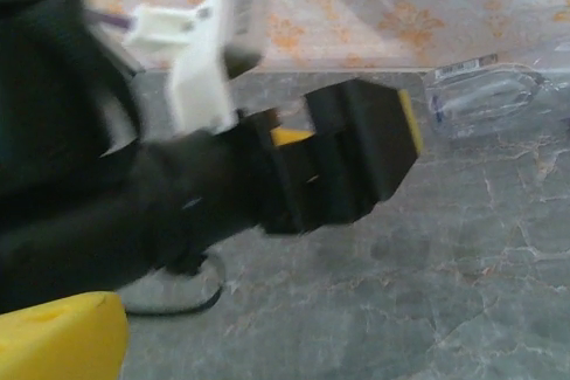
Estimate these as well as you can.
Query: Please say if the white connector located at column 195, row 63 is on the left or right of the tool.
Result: left
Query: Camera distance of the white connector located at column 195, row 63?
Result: approximately 23 centimetres
